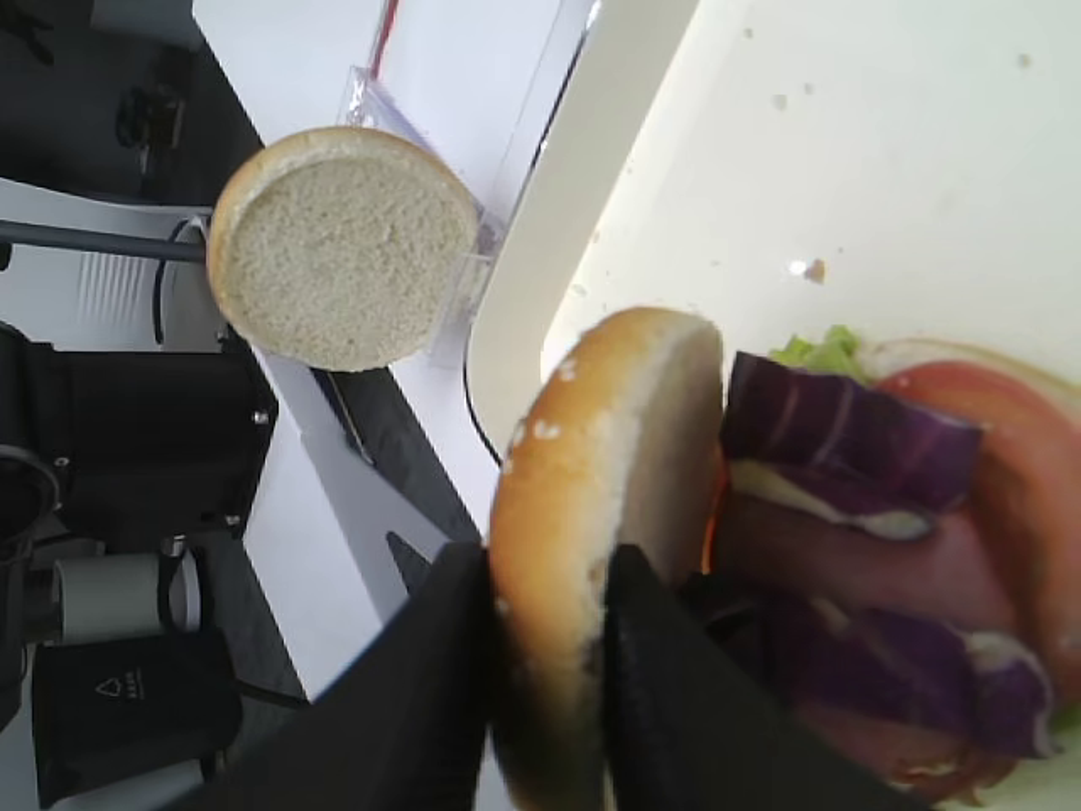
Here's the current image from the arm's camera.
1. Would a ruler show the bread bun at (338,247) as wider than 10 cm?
No
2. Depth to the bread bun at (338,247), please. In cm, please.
27.5 cm
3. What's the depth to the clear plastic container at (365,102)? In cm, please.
38.0 cm
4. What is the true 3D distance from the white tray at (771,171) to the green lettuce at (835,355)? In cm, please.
5.6 cm
